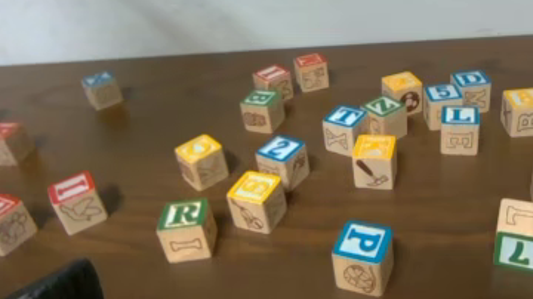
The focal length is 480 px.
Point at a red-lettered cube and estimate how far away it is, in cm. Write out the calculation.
Position in the image: (74, 200)
Edges: (67, 180), (87, 227)
Size in the image = √((87 - 67)² + (227 - 180)²) = 51 px
Physical size ≈ 3.9 cm
Depth = focal length · physical size / size in the image = 480 · 3.9 / 51 = 36.7 cm
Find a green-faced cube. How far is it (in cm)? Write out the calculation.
Position in the image: (187, 231)
Edges: (183, 202), (191, 259)
Size in the image = √((191 - 183)² + (259 - 202)²) = 58 px
Physical size ≈ 3.9 cm
Depth = focal length · physical size / size in the image = 480 · 3.9 / 58 = 32.3 cm
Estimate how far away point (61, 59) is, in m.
0.665
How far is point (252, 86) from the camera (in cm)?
54.5
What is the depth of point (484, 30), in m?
0.598
